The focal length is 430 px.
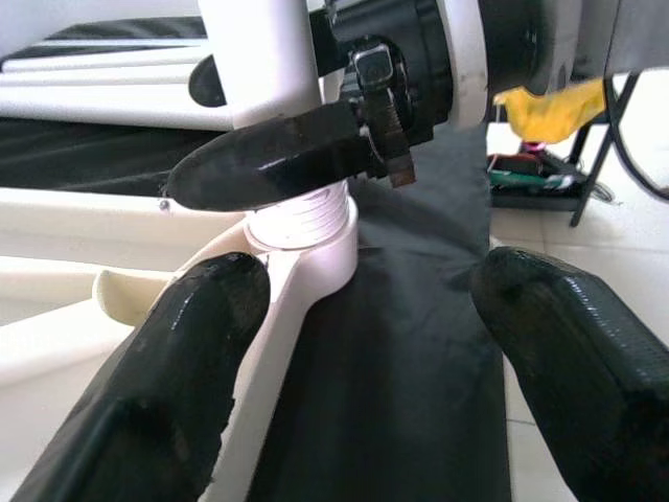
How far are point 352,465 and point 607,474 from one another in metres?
0.12

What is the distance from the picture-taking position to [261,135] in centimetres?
12.5

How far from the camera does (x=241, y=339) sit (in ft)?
0.28

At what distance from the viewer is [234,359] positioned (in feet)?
0.27

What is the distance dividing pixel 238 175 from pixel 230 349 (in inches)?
2.51

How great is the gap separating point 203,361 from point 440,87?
4.29 inches

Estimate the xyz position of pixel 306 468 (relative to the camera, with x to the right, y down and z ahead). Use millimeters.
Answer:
(-11, 85, 166)

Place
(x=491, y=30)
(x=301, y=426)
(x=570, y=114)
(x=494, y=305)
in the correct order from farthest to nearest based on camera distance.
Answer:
(x=570, y=114), (x=301, y=426), (x=491, y=30), (x=494, y=305)

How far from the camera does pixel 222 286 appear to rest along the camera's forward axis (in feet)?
0.25

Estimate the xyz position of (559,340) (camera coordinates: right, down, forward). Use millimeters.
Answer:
(37, 15, 71)

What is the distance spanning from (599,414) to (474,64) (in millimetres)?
102

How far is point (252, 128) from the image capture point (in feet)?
0.42

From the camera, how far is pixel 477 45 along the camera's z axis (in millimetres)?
124

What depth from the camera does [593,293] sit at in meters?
0.07

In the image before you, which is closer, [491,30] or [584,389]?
[584,389]

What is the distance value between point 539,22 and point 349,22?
0.185 ft

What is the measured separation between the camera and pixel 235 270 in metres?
0.09

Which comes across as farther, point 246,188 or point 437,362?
point 437,362

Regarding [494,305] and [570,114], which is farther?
[570,114]

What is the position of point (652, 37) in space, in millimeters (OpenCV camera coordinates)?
(90, -61, 120)

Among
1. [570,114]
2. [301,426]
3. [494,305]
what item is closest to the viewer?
[494,305]

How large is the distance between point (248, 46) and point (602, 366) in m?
0.12

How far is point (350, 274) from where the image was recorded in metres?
0.23
